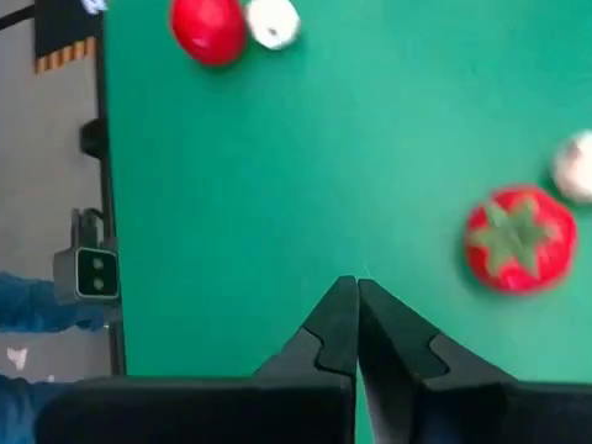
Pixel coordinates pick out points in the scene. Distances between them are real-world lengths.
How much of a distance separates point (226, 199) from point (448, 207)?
0.189 meters

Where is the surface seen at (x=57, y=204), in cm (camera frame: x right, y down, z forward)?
(-90.4, -6.7, 157.1)

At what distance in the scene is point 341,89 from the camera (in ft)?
1.146

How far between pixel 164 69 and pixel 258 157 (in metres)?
0.152

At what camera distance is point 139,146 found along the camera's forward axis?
0.405 metres

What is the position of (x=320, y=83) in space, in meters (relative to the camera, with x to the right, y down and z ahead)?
(0.022, -0.124, 0.357)

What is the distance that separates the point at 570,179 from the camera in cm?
24.6

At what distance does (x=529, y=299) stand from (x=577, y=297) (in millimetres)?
30

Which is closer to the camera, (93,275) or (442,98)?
(442,98)

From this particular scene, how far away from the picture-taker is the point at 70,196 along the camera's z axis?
155.6 cm

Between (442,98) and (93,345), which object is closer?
(442,98)

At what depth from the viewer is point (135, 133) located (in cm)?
41.0

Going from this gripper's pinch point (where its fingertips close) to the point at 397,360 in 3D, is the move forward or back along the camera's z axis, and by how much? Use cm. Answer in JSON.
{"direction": "back", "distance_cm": 4.0}

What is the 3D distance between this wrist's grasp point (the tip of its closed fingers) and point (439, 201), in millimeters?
218

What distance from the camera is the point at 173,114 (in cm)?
40.1

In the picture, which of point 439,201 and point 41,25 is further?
point 41,25

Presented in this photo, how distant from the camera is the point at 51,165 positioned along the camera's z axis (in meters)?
1.623

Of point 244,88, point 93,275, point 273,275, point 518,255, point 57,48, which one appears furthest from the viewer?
point 57,48

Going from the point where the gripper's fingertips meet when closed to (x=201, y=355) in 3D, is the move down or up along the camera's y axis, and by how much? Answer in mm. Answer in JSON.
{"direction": "down", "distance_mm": 92}

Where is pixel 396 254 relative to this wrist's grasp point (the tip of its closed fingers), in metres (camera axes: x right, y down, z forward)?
(0.060, 0.006, 0.195)

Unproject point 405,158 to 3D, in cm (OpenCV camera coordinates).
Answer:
(8.8, -5.1, 31.8)

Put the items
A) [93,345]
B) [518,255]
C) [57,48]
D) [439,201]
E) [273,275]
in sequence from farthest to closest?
1. [57,48]
2. [93,345]
3. [273,275]
4. [439,201]
5. [518,255]

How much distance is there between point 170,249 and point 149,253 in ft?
0.072

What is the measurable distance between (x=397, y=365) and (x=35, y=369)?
1.751 metres

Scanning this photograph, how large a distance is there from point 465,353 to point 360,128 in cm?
29.0

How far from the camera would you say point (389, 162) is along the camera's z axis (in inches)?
12.64

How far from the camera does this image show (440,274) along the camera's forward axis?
0.290 m
